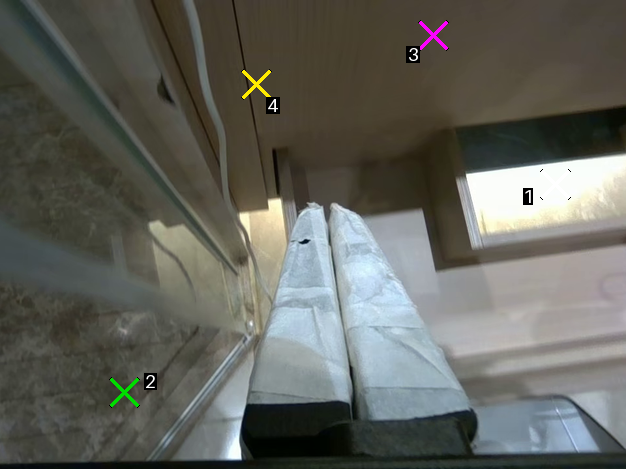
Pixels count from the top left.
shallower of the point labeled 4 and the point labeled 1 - The point labeled 4
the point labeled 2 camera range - 33.0 in
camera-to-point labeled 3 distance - 15.5 in
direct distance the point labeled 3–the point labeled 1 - 21.4 in
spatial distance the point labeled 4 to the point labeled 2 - 28.3 in
